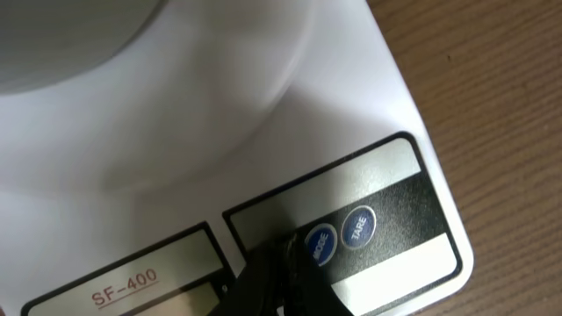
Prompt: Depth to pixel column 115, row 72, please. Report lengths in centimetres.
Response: 7.7 cm

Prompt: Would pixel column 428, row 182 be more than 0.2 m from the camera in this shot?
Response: nope

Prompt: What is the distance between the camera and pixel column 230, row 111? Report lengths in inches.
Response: 3.2 in

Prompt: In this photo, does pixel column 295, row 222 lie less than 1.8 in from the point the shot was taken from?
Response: nope

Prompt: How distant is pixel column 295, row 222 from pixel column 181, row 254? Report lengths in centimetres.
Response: 3.9 cm

